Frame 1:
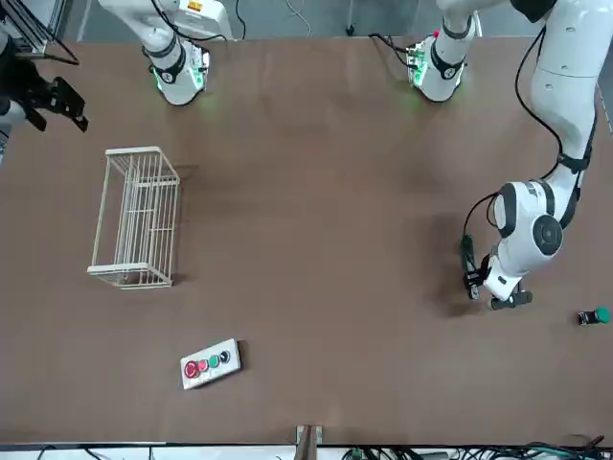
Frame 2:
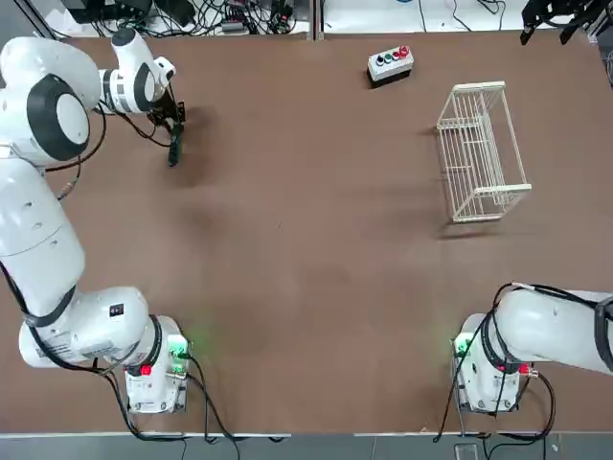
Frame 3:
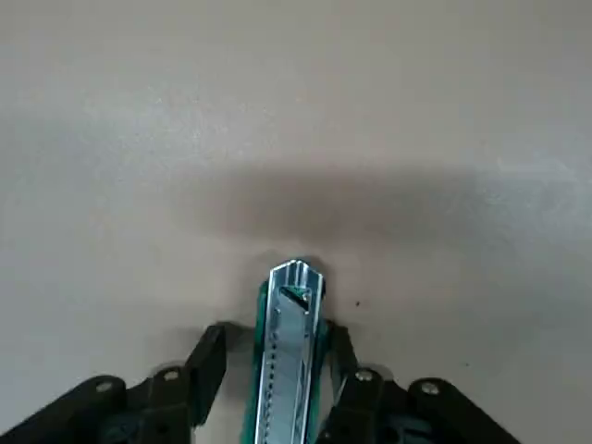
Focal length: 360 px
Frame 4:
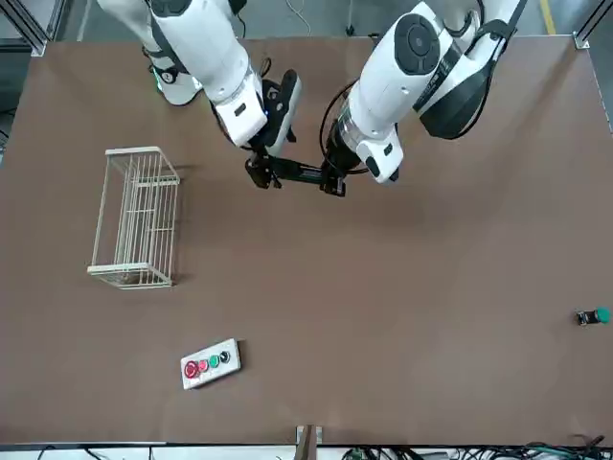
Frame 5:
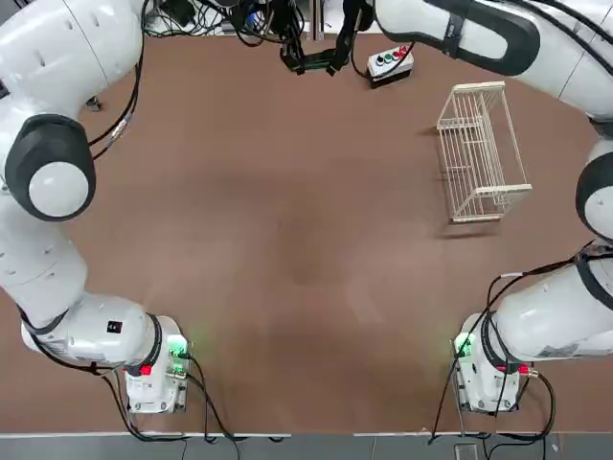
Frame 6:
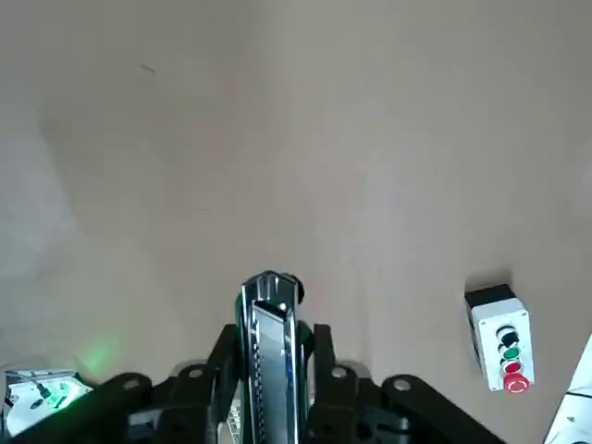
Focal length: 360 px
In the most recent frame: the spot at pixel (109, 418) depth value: 3.6 in
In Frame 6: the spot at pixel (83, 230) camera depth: 22.3 in
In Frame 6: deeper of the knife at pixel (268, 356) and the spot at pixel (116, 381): The knife at pixel (268, 356)
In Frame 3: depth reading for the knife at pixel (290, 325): 5.6 in
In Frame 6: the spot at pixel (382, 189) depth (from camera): 20.0 in
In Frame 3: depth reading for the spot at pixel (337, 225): 5.9 in
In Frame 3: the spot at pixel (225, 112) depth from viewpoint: 5.6 in
